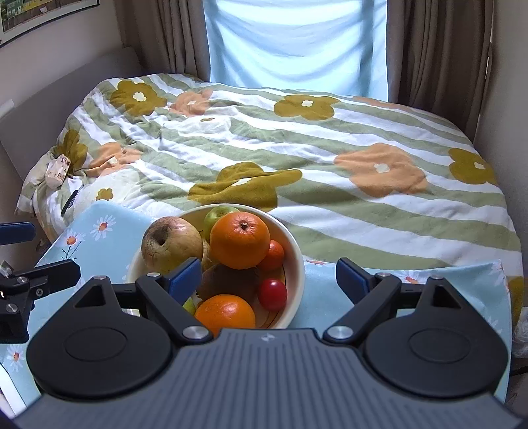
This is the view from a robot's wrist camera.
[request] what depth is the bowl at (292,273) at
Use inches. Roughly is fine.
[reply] 10 inches
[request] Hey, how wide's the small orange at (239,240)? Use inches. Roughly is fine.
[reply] 2 inches
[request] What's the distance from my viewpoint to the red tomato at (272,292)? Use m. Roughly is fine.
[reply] 0.23 meters
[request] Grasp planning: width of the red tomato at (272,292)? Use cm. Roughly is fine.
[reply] 3 centimeters
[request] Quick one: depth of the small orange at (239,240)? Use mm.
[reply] 219 millimeters
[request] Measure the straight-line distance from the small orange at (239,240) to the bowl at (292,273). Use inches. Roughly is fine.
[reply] 3 inches
